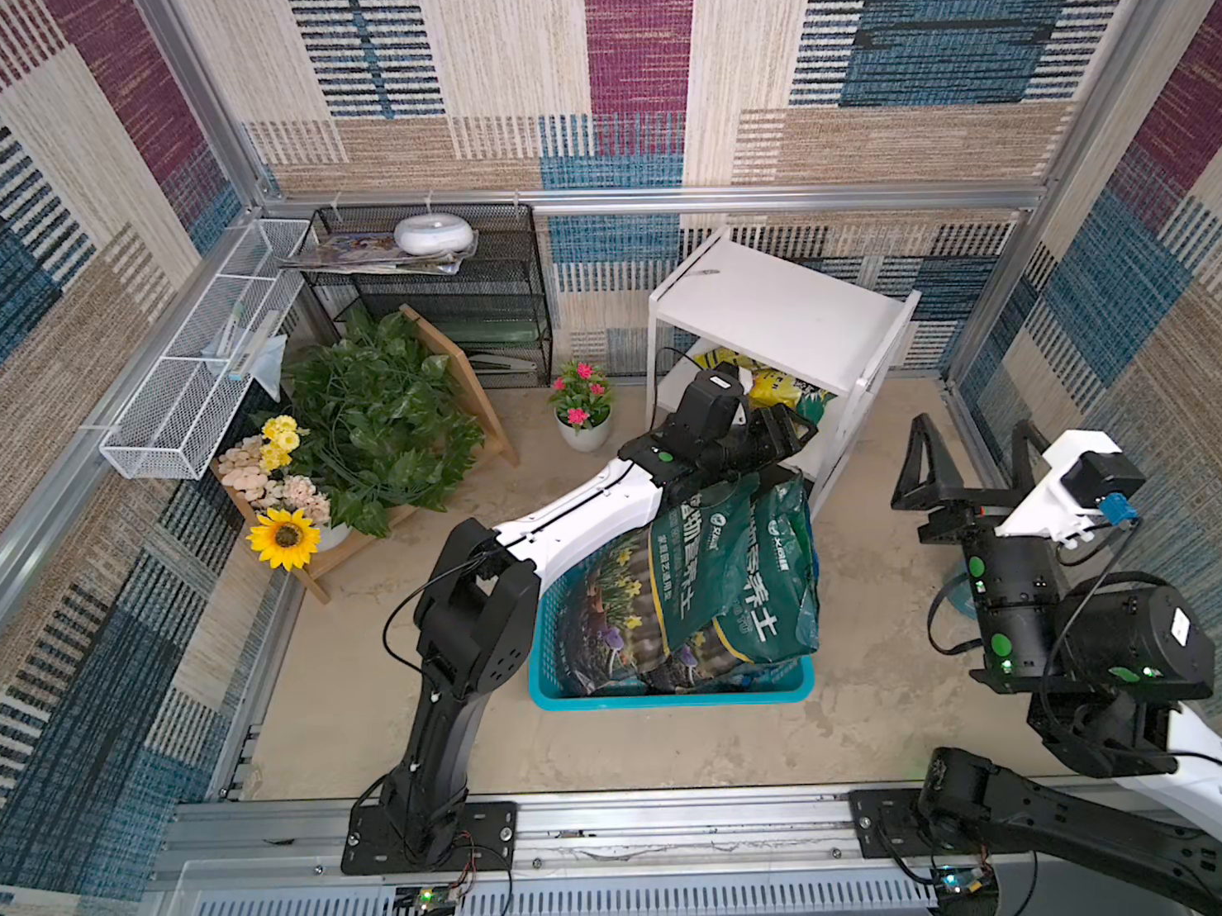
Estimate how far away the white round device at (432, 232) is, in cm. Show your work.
Edge pixels: (392, 232), (473, 232)
True size ≈ 11.5 cm
Apparent size = 473 - 392 = 81 px
Focal length ≈ 630 px
Depth = focal length · true size / apparent size = 630 · 11.5 / 81 = 89.4 cm
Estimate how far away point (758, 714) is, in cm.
83.8
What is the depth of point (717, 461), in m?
0.740
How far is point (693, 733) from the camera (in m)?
0.826
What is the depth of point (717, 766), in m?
0.801
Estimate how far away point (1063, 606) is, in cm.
42.4
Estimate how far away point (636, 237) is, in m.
1.034
